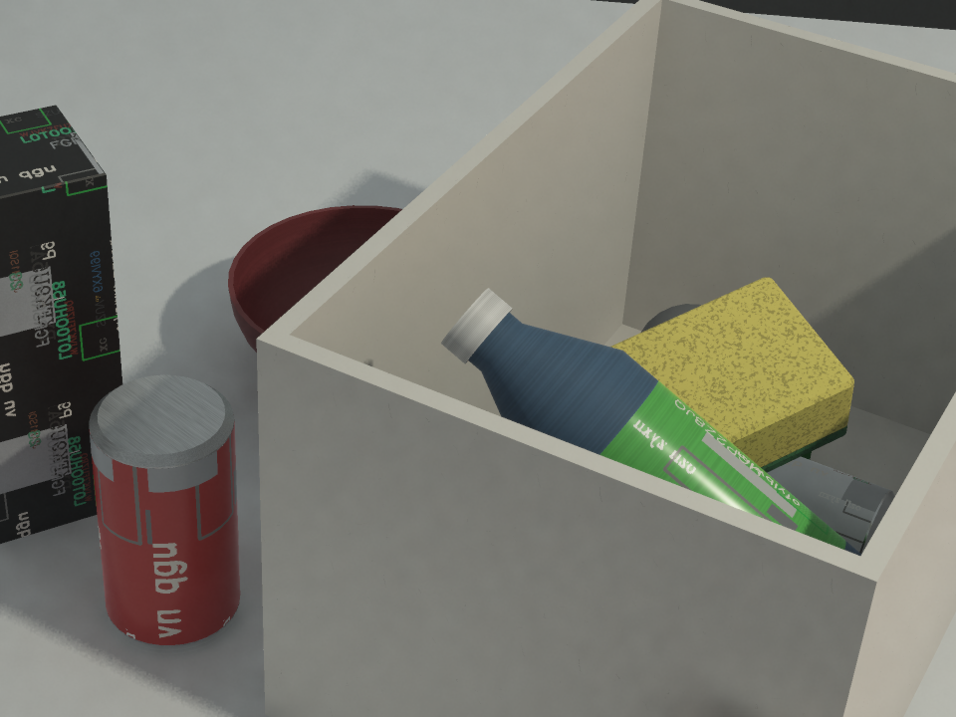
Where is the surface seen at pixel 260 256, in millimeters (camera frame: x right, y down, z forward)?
(-128, -60, 1100)

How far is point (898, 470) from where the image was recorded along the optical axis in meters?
1.041

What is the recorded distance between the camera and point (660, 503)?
2.245ft

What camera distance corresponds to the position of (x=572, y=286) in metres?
1.033

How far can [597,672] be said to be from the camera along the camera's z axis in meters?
0.749

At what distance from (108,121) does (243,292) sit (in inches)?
11.10

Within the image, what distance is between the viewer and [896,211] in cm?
100.4

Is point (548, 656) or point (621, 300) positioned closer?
point (548, 656)

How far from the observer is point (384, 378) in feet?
2.394

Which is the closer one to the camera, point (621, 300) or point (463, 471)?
point (463, 471)

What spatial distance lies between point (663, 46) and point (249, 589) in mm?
367

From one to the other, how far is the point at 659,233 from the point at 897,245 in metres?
0.143

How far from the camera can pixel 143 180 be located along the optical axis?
1243 mm

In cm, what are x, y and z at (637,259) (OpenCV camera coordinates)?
(9.4, -5.8, 110.6)

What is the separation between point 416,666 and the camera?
80.4cm

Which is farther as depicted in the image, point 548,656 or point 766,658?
point 548,656

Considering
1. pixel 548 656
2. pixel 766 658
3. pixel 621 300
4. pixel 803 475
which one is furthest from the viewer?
pixel 621 300

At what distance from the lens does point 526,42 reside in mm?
1428

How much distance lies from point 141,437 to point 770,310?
0.949 feet

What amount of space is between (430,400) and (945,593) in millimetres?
301

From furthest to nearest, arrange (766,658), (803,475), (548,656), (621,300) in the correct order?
(621,300), (803,475), (548,656), (766,658)

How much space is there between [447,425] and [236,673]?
24.3 cm

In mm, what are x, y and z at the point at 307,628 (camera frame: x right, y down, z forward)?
(-75, 119, 828)
